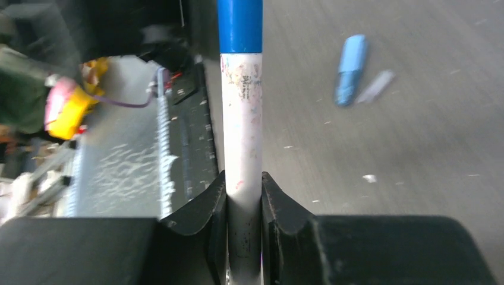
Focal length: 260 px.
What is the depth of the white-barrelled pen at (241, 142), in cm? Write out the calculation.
Actual size ~ 1.4 cm
Endpoints: (224, 142), (261, 142)
Size in pixels = 261 - 224 = 37 px
Distance from the camera = focal length * actual size / size in pixels = 260 * 1.4 / 37 = 9.8 cm
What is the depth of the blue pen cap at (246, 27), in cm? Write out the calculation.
Actual size ~ 1.5 cm
Endpoints: (218, 27), (262, 27)
Size in pixels = 262 - 218 = 44 px
Distance from the camera = focal length * actual size / size in pixels = 260 * 1.5 / 44 = 8.9 cm
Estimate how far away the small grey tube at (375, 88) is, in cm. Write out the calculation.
Actual size ~ 4.7 cm
Endpoints: (361, 103), (391, 71)
Size in pixels = sqrt((391 - 361)**2 + (103 - 71)**2) = 44 px
Distance from the camera = focal length * actual size / size in pixels = 260 * 4.7 / 44 = 27.8 cm
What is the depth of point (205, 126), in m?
0.439
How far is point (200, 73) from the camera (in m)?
0.494
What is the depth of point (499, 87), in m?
0.224
